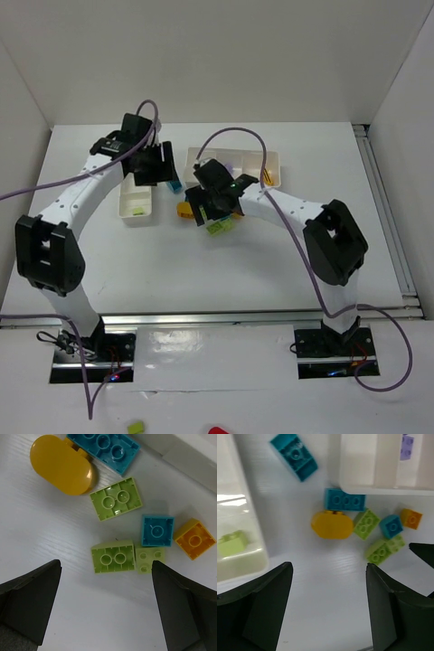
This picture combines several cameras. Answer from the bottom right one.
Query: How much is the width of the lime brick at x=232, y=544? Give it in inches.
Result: I'd say 1.7 in.
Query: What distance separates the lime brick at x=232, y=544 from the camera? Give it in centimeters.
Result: Depth: 24.1 cm.
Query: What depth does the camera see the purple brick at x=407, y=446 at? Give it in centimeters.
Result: I'd say 28.3 cm.
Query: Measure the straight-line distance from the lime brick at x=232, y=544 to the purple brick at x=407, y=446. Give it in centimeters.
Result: Straight line: 29.8 cm.
